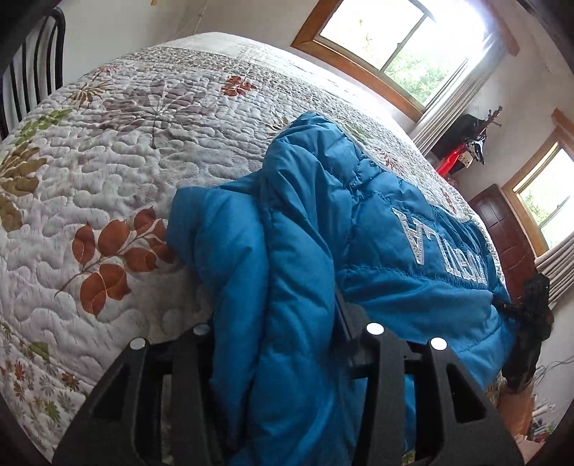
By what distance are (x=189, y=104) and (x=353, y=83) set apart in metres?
1.92

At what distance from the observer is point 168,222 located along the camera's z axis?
0.11 meters

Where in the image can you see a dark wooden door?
[502, 229]

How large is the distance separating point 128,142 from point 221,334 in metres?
0.19

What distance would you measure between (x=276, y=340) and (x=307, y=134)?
0.13m

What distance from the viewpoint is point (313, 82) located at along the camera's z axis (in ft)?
1.83

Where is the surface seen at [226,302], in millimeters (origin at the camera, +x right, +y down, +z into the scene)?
(-23, 25, 78)

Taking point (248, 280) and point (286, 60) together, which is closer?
point (248, 280)

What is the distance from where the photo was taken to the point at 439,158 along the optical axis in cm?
198.1

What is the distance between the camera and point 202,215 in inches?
3.87

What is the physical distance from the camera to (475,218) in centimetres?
64.0

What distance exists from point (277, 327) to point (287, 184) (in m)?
0.07

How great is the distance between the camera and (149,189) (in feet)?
0.45

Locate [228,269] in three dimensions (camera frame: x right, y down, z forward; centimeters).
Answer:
(-2.4, 1.3, 8.5)

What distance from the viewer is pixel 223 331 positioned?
7.2 cm

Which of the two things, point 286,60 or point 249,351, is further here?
point 286,60

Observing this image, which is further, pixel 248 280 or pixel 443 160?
pixel 443 160

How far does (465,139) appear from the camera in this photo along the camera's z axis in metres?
1.62
